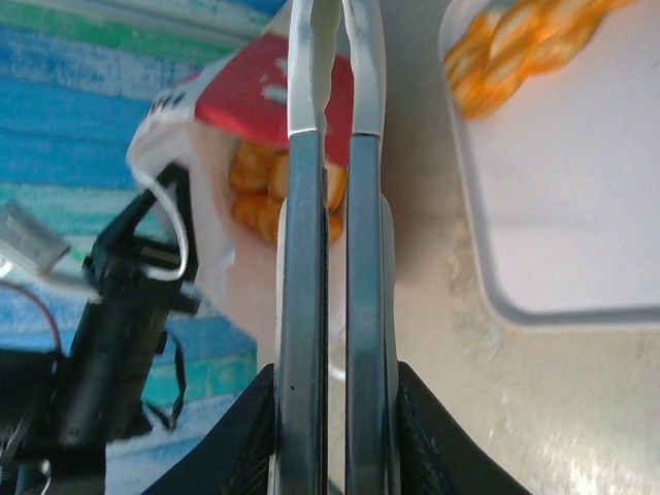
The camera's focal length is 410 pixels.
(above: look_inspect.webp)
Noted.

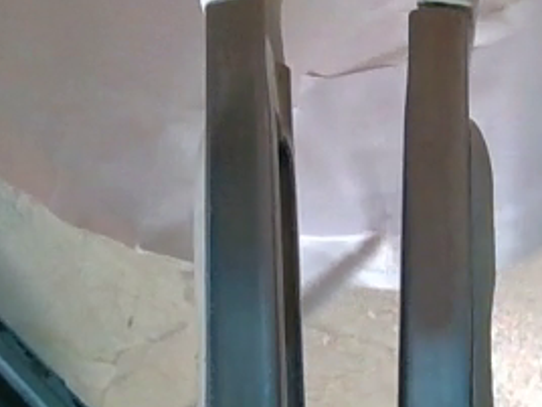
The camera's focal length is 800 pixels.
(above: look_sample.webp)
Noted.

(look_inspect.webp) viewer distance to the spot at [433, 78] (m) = 0.366
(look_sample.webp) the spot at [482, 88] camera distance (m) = 0.246
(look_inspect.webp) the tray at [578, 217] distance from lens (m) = 0.254
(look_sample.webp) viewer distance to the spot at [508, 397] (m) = 0.248
